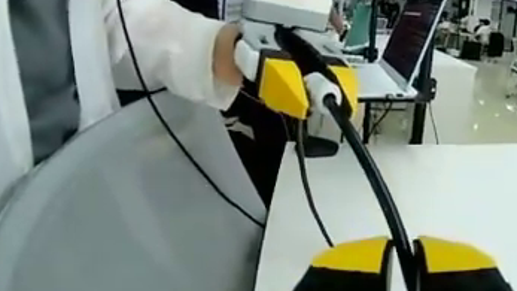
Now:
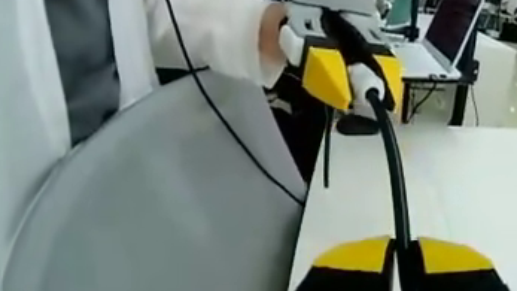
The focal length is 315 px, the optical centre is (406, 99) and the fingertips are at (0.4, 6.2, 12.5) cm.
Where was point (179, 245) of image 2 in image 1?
[141, 266]
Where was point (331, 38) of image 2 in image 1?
[286, 51]
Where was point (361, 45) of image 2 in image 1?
[315, 57]
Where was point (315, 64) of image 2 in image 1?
[271, 75]
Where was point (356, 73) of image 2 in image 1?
[312, 81]
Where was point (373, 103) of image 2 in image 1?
[331, 109]
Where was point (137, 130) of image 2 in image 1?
[98, 150]
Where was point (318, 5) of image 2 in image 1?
[272, 22]
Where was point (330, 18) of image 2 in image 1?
[284, 34]
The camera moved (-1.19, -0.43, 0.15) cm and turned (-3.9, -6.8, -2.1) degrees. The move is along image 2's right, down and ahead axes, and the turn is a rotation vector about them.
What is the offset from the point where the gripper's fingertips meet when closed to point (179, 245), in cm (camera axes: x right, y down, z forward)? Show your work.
In image 1: (141, 266)
Lens distortion: too large to triangulate
Depth by eye: about 22.3 cm
Right of the camera: about -22.1 cm
Down from the camera: about 14.3 cm
From the fingertips = (right, down, depth) - fingertips = (-22.1, 14.3, 22.3) - (0.4, 6.2, 12.5) = (-22.5, 8.1, 9.8) cm
Would the fingertips close on that exact spot? no
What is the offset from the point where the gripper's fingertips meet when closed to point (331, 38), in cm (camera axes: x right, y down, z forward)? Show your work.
In image 1: (286, 51)
Lens distortion: too large to triangulate
Depth by eye: about 23.0 cm
Right of the camera: about -5.7 cm
Down from the camera: about -4.6 cm
From the fingertips = (right, down, depth) - fingertips = (-5.7, -4.6, 23.0) - (0.4, 6.2, 12.5) = (-6.1, -10.8, 10.5) cm
Would the fingertips close on that exact spot? no
